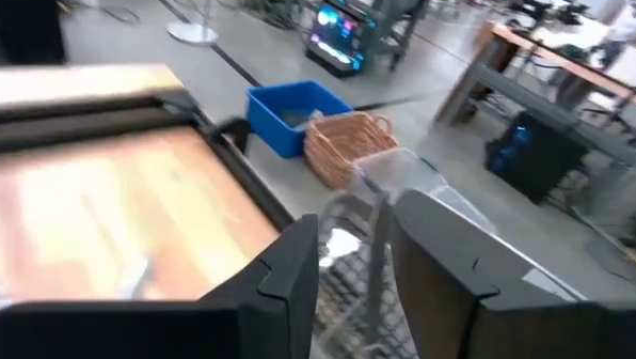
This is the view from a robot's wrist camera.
- camera-to-lit monitor at column 338, row 32 distance: 2.92m.
- pixel column 497, row 34 distance to camera: 2.45m.
- pixel column 208, row 52 depth: 2.62m.
- foreground pick, pixel column 277, row 276 vs pixel column 313, row 2: Pixel column 277, row 276.
